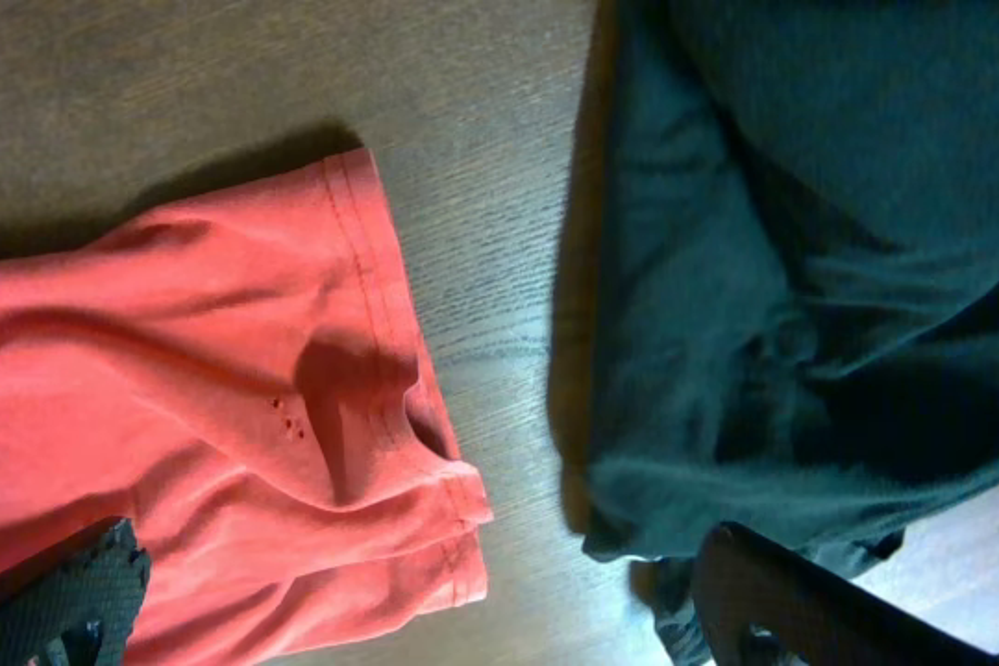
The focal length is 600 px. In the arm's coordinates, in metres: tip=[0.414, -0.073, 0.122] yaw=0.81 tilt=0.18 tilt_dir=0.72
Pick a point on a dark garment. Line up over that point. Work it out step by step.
Dark garment: pixel (794, 278)
Spot straight below the gripper: (358, 287)
Error right in the image ≈ 0.151 m
Error up in the image ≈ 0.000 m
Image right, in the arm's axes = (cos(yaw), sin(yaw)) = (cos(0.81), sin(0.81)) = (0.689, 0.724)
Image up, in the arm's axes = (-sin(yaw), cos(yaw)) = (-0.724, 0.689)
Move = error right × image right + error up × image up = 0.151 × (0.689, 0.724) + 0.000 × (-0.724, 0.689) = (0.104, 0.109) m
Goal = tip + move = (0.414, -0.073) + (0.104, 0.109) = (0.518, 0.036) m
Length of the move = √(0.104² + 0.109²) = 0.151 m
Lined up before moving (within 0.02 m)? 0.151 ≥ 0.02, so no
